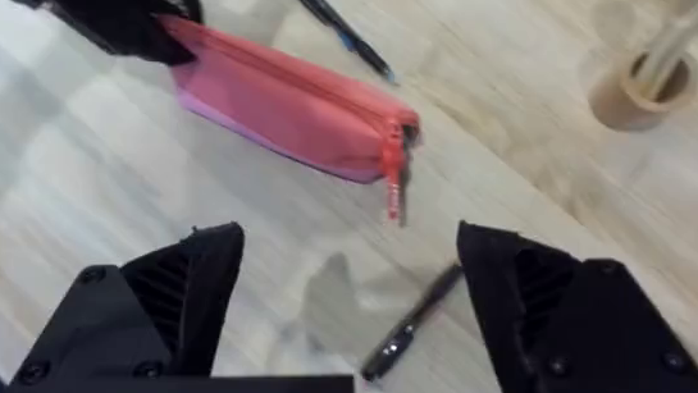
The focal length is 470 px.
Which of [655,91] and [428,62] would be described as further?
[428,62]

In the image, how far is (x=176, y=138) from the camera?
44.6cm

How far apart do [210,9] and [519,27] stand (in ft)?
0.968

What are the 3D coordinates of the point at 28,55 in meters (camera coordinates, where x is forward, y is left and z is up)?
(0.467, 0.319, 0.140)

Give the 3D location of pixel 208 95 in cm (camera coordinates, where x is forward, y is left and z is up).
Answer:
(40.7, 12.2, 8.8)

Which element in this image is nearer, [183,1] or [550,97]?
[183,1]

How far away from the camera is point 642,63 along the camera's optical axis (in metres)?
0.371

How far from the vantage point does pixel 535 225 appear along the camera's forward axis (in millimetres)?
414

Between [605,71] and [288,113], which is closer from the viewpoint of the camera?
[288,113]

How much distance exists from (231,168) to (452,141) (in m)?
0.206

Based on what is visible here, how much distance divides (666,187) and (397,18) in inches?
11.20

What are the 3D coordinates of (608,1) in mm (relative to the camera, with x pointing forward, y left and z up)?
(434, -239, 179)

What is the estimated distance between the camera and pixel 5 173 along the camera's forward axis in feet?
1.485

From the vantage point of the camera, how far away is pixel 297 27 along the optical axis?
1.482 feet

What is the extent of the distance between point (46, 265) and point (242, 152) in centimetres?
21.3

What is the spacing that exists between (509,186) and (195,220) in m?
0.288

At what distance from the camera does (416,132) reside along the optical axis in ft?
1.413

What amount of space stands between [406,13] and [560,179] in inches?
8.24

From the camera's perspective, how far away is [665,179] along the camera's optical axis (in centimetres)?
41.2

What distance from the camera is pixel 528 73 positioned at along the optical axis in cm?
43.1

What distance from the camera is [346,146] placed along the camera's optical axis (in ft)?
1.234
